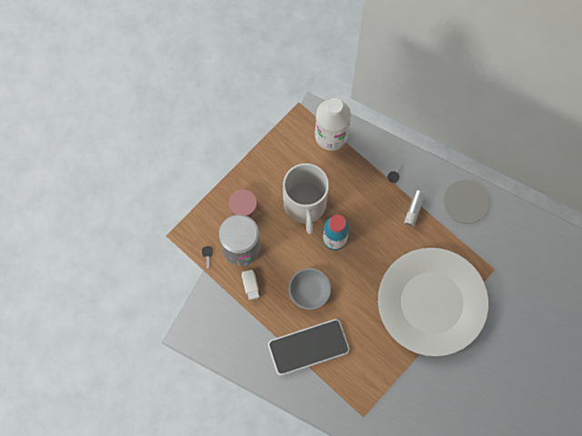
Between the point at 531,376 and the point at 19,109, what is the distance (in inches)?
62.14

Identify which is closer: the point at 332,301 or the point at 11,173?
the point at 332,301

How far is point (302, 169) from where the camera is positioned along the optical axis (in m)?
1.95

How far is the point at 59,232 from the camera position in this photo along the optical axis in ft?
8.79

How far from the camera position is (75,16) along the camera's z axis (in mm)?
2855

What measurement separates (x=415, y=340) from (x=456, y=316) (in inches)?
3.70

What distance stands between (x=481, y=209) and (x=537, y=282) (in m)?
0.18

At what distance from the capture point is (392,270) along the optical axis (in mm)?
1970

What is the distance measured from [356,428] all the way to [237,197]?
0.50 meters

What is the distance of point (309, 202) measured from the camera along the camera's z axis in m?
2.02

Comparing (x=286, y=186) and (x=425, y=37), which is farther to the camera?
(x=425, y=37)

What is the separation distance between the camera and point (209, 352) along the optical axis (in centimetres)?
194.3

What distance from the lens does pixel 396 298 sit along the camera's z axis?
1.96 metres

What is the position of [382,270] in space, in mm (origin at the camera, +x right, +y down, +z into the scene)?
(178, 102, 1987)

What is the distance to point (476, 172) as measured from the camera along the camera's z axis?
272.5cm

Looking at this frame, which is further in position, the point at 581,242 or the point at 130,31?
the point at 130,31

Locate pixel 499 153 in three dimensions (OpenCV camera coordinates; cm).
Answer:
(53.5, -16.4, 262.0)
